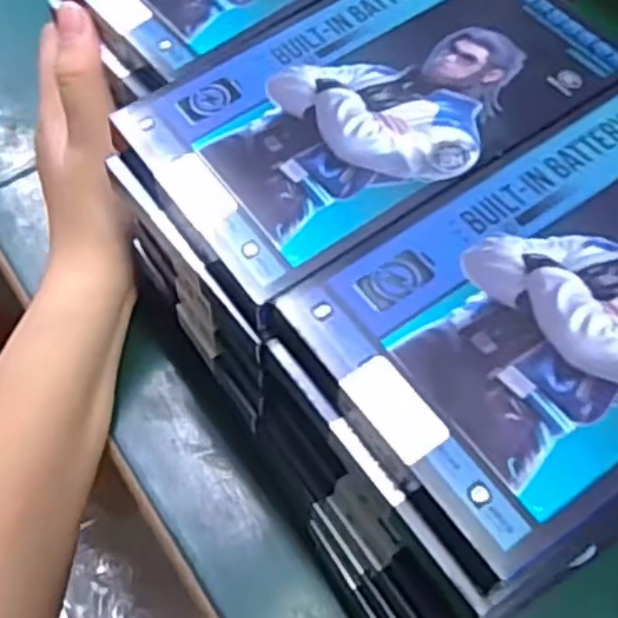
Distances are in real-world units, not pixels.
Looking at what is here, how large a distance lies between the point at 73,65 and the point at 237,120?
3.29 inches

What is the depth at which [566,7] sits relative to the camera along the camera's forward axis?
296 mm

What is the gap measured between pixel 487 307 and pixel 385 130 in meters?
0.074

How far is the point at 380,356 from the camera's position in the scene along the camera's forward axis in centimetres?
22.5

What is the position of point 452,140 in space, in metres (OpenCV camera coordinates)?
(0.048, -0.057, 0.265)

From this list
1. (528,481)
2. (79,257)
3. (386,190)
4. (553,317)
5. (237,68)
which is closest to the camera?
(528,481)

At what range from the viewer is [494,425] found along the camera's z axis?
0.708 ft

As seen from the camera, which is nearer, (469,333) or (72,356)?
(469,333)

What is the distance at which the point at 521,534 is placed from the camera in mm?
202

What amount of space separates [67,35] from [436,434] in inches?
8.49

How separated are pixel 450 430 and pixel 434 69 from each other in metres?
0.134

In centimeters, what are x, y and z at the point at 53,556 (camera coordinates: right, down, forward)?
(-10.8, 10.4, 32.8)

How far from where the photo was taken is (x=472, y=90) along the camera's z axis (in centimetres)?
27.5

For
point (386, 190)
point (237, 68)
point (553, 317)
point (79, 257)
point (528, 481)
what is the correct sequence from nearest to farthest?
1. point (528, 481)
2. point (553, 317)
3. point (386, 190)
4. point (237, 68)
5. point (79, 257)

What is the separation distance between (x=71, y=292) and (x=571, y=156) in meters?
0.203

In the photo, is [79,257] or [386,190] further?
[79,257]

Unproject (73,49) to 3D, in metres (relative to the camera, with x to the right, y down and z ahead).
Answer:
(-0.095, -0.106, 0.305)

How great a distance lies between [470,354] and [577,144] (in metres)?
0.088

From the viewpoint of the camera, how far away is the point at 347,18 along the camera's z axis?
0.960ft

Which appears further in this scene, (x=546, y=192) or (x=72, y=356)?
(x=72, y=356)

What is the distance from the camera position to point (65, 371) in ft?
1.074

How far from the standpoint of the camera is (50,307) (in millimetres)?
327

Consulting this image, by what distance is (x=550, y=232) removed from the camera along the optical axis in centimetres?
24.5
